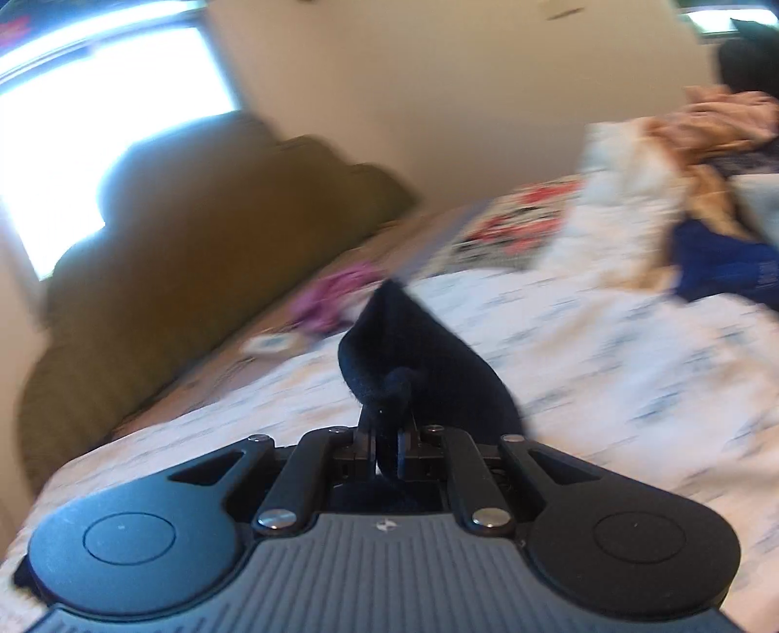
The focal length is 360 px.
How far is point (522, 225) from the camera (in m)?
0.774
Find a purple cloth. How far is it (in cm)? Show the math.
Pixel: (317, 310)
Opposite edges: (301, 328), (370, 263)
Size in the image = √((370 − 301)² + (328 − 263)²) = 95 px
Physical size ≈ 23.9 cm
Depth = focal length × physical size ÷ size in the image = 360 × 23.9 ÷ 95 = 90.6 cm
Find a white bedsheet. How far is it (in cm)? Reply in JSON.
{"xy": [658, 390], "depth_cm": 19.0}
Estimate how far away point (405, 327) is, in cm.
15.6
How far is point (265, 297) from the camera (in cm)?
126.3
